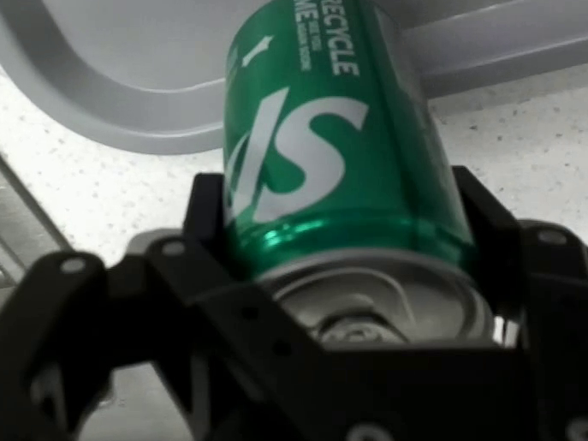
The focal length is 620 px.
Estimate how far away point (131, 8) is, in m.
0.220
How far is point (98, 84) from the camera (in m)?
0.237
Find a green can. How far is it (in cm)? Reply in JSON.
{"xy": [343, 200], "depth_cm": 12.7}
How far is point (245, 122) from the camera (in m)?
0.160
